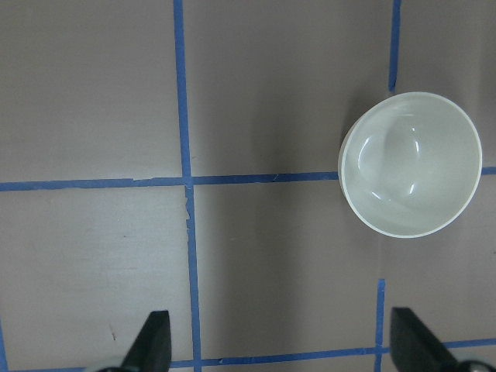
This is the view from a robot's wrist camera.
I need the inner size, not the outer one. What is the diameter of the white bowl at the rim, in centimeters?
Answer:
14
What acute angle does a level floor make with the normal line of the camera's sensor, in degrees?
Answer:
80
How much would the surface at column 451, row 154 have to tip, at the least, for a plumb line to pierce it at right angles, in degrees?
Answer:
70
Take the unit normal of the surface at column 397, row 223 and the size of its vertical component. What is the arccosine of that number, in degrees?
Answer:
72
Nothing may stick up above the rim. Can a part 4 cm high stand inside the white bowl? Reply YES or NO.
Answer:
YES.
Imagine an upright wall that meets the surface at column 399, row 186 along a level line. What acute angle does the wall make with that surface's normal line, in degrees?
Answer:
15
